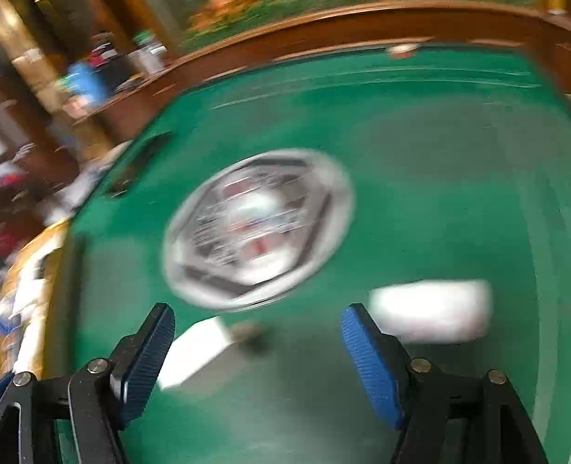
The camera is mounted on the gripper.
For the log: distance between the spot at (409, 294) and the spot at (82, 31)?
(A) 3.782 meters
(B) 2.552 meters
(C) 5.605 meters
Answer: B
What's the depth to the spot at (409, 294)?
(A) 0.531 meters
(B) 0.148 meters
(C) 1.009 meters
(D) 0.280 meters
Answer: B
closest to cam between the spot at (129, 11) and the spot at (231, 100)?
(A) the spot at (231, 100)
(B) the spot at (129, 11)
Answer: A
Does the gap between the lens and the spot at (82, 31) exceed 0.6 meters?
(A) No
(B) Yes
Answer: B
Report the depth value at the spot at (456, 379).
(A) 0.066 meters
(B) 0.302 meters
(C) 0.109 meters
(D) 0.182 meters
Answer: A
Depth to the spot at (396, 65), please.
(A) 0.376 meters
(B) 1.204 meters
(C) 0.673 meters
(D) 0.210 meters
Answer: A
